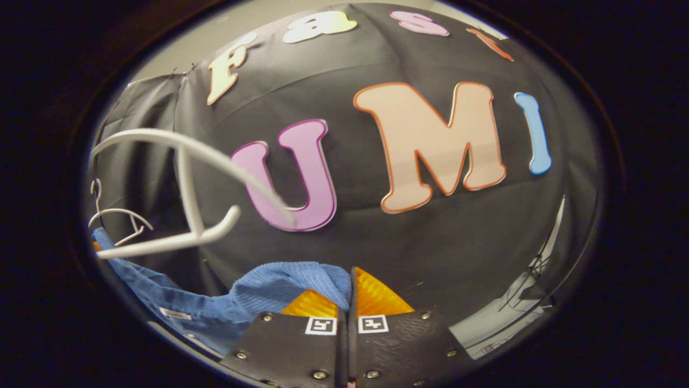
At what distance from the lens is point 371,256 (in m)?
0.421

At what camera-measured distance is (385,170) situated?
0.346 m

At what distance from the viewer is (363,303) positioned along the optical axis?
0.087m

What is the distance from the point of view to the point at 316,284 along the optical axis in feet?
0.329

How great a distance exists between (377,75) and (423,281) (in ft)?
2.043

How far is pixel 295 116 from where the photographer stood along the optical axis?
344 millimetres

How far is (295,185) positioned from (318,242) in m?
0.176

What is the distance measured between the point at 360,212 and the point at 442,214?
0.196 metres

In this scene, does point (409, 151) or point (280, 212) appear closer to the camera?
point (409, 151)

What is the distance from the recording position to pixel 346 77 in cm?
29.4

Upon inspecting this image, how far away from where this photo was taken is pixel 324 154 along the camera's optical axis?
1.183 feet

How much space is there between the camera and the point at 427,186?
0.340 meters

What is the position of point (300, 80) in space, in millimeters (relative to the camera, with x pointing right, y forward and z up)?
(-110, 312, 320)

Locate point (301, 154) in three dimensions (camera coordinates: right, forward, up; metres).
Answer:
(-0.100, 0.367, 0.111)

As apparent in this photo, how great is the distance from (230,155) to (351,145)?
0.348m

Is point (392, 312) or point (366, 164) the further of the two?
point (366, 164)

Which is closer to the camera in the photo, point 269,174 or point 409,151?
point 409,151
